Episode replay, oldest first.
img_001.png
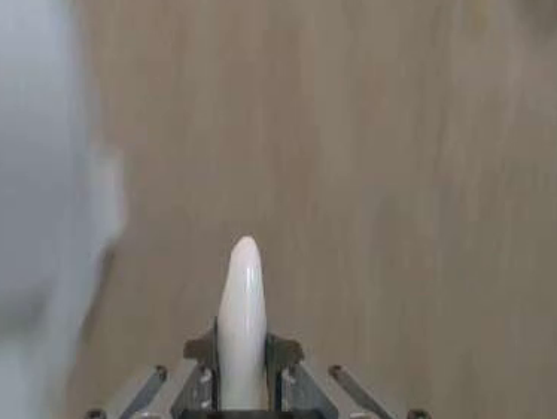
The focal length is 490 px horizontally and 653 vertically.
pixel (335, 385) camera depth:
0.16 m
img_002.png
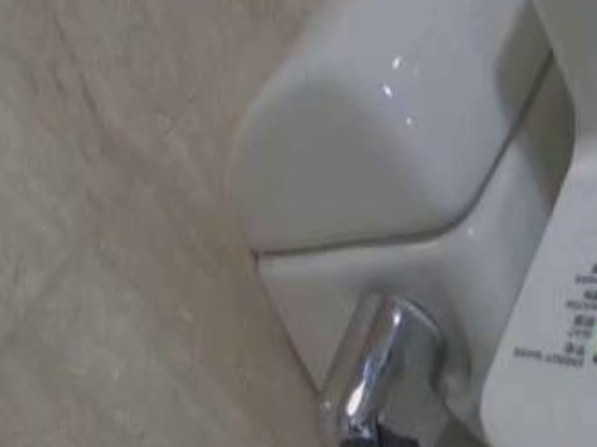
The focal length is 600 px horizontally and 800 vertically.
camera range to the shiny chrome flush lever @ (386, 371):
0.35 m
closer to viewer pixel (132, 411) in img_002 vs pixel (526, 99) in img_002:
pixel (526, 99) in img_002
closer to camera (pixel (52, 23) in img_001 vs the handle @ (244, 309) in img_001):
the handle @ (244, 309) in img_001
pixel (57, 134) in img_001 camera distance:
0.26 m
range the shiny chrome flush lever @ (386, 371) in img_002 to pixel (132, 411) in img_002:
0.23 m
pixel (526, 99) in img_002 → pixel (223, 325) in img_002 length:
0.30 m
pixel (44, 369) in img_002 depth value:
0.46 m
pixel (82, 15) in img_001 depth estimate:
0.62 m
